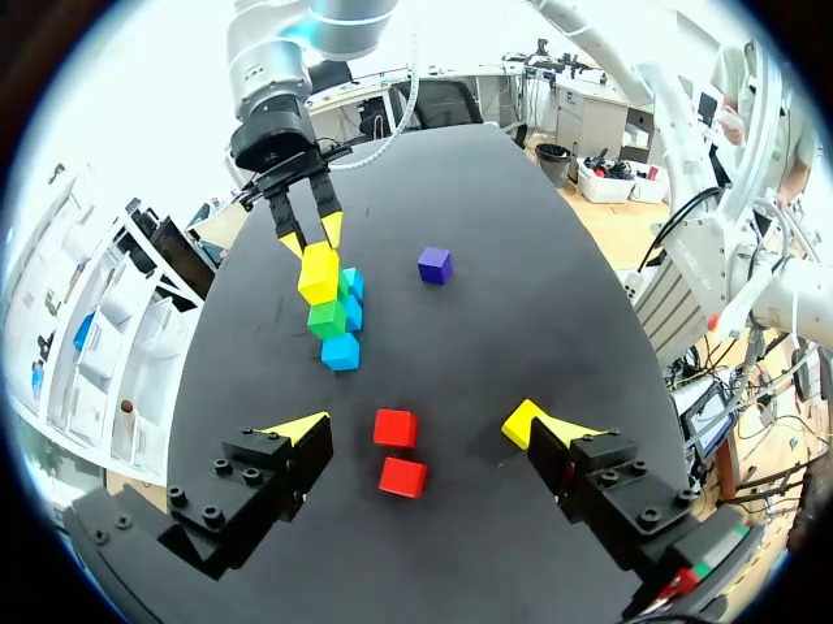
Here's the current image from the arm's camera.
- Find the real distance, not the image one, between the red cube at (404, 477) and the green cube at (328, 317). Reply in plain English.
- The distance of the red cube at (404, 477) from the green cube at (328, 317) is about 16.1 centimetres.
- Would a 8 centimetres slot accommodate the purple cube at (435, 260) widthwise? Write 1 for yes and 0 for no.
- 1
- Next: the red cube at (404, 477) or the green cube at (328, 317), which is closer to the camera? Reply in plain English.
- When the red cube at (404, 477) and the green cube at (328, 317) are compared by distance to the camera, the closer is the red cube.
